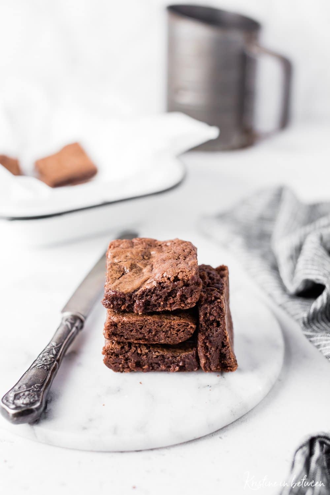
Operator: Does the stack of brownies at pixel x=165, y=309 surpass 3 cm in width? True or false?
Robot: true
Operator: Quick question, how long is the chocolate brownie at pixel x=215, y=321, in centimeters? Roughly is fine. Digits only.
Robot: 6
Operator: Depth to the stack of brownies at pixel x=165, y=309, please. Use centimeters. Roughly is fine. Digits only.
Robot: 41
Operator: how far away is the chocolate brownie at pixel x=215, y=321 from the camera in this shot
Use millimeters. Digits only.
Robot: 418
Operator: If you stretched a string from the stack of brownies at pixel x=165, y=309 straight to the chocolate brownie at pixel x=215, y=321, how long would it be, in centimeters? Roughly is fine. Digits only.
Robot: 3
